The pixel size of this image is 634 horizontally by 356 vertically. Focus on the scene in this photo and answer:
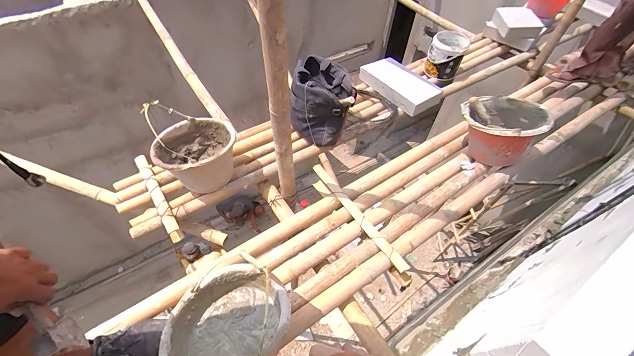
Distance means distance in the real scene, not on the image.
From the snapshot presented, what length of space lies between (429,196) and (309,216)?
476mm

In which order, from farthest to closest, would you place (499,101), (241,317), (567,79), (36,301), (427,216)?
(567,79) > (499,101) > (427,216) > (241,317) > (36,301)

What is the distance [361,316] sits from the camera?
90.7 cm

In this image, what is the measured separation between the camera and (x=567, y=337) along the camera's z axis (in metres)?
0.37

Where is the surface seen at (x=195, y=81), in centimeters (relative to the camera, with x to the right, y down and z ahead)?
(-69.4, -55.2, 162.5)

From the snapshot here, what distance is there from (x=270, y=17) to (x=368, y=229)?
726 millimetres

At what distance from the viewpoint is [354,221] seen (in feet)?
3.41

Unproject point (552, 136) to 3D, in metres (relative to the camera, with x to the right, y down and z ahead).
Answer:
(1.094, -0.194, 1.324)

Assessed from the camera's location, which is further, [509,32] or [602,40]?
[509,32]

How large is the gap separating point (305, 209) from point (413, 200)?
42.1 cm

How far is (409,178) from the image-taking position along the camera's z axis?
46.40 inches

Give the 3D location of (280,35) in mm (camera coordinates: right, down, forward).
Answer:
(-80, -314, 627)

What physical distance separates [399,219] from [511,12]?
5.868 ft

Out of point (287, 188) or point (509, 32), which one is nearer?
point (287, 188)

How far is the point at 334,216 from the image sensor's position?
1058 mm

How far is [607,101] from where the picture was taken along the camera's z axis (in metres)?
1.51

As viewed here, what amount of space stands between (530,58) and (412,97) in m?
1.04

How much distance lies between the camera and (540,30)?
186.6cm

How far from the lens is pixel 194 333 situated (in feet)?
2.36

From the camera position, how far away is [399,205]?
1.10 meters

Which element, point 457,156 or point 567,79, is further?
point 567,79

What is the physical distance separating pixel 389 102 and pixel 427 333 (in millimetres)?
1040

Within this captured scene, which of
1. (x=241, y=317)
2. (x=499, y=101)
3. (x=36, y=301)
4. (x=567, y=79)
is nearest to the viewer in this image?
(x=36, y=301)
